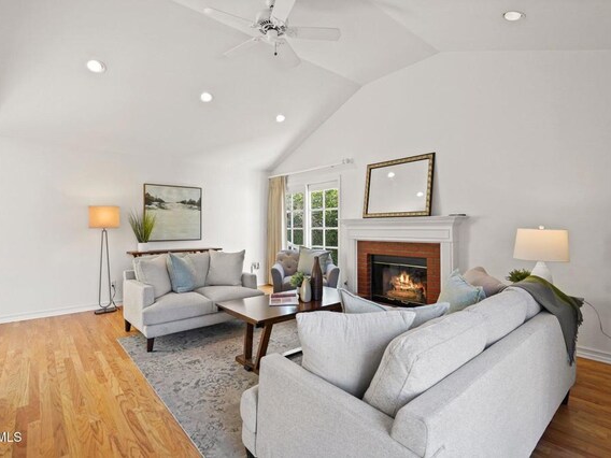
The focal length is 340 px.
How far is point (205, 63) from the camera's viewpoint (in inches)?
150

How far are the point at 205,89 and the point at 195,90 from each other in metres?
0.13

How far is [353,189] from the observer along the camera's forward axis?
5.18 meters

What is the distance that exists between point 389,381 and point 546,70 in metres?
3.56

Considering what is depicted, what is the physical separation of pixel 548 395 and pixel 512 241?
2.09 m

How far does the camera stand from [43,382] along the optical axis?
105 inches

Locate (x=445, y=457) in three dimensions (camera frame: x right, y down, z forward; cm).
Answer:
(40, 65, 96)

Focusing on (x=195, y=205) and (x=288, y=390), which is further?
(x=195, y=205)

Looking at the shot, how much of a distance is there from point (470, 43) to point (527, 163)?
1371 mm

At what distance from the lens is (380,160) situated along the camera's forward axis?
15.7 ft

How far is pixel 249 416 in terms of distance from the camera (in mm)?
1607

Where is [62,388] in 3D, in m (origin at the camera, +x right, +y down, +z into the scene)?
(-1.76, 1.16, 2.57)

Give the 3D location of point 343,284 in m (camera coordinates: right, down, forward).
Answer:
(0.60, 0.86, 5.28)

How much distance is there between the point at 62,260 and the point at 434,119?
16.9 ft

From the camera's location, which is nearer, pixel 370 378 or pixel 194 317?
pixel 370 378

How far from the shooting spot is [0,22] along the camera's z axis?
2890 mm

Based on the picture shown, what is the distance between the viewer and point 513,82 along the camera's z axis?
3441mm

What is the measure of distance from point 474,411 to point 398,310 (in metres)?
0.49

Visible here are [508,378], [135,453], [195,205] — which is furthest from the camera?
[195,205]

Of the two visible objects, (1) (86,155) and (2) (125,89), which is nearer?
(2) (125,89)

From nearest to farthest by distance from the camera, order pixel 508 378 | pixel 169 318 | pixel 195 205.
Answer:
pixel 508 378, pixel 169 318, pixel 195 205

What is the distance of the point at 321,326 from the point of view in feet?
4.48

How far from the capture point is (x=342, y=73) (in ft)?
15.1
